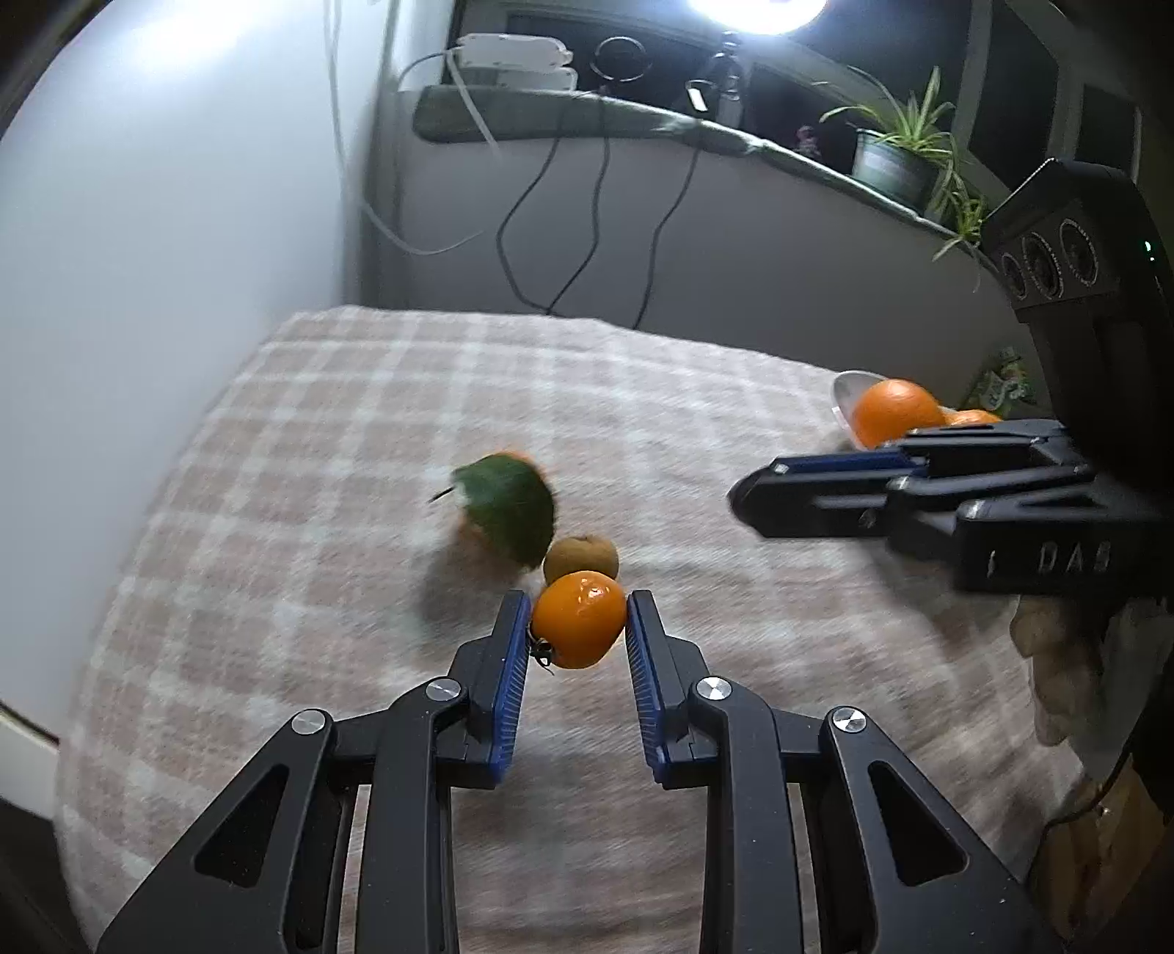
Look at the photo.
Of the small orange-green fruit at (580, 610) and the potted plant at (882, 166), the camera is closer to the small orange-green fruit.
